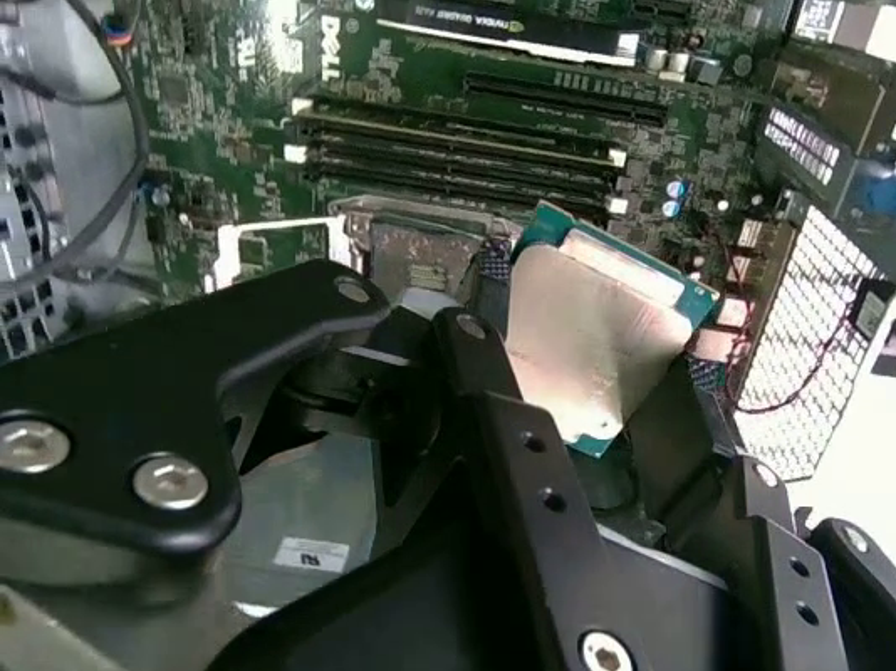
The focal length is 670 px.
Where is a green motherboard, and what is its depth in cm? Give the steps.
Location: (225, 57)
Edge pixels: (151, 140), (752, 140)
Span in the image = 752 − 151 = 601 px
Physical span ≈ 28.1 cm
Distance = focal length × physical span / span in the image = 670 × 28.1 / 601 = 31.3 cm
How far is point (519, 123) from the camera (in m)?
0.302
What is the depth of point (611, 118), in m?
0.298
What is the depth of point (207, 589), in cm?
6.6
